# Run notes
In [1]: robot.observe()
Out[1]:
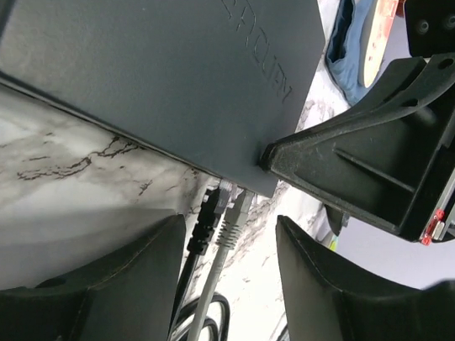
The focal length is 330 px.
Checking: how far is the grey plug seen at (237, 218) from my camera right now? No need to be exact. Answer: 7in
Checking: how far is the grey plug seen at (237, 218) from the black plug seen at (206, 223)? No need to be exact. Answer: 1in
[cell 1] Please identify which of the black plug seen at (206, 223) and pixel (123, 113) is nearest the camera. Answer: Pixel (123, 113)
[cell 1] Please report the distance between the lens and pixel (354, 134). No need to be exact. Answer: 6in
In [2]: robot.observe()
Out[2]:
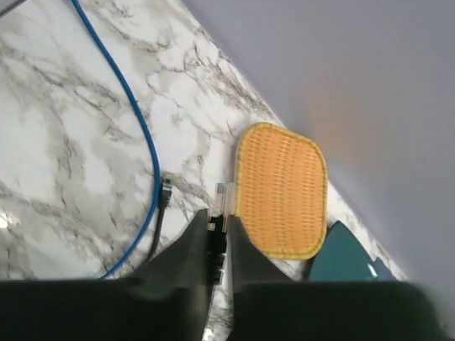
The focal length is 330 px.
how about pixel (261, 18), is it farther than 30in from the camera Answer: No
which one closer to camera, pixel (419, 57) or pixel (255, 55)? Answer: Pixel (419, 57)
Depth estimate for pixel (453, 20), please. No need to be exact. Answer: 13in
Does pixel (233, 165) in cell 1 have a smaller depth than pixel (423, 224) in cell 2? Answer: Yes
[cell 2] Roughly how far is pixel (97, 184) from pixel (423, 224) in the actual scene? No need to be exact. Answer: 22in
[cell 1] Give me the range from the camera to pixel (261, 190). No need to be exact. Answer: 7in
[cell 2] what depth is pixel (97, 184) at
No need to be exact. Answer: 14in
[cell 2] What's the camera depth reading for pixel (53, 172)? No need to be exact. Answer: 13in
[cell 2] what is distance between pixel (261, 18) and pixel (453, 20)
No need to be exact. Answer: 8in
